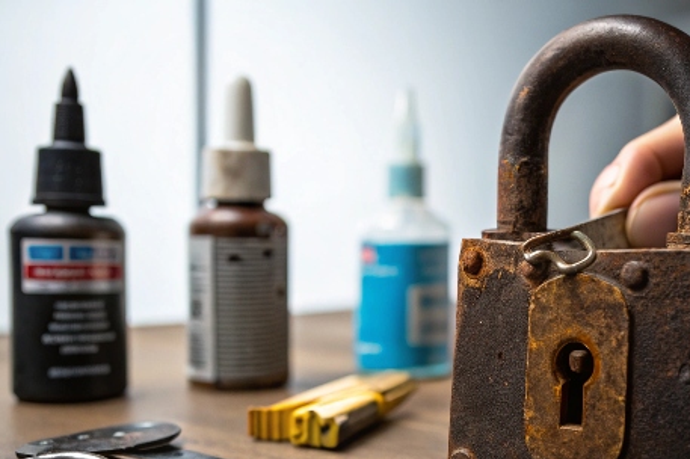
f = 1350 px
how far between the white dropper bottle located at 405,269 and the blurred background bottle located at 239,261
A rough figure will do.
Answer:
roughly 7 centimeters
Can you estimate how far the rusty padlock located at 616,316 is from the black bottle located at 68,277? A rough figure will do.
Answer:
roughly 19 centimeters
From the camera's point of view, is the black bottle located at 68,277 or the rusty padlock farther away?
Answer:
the black bottle
Could you estimate how far the white dropper bottle located at 405,269 is from the camera? A rough figure will do.
Answer:
roughly 48 centimeters
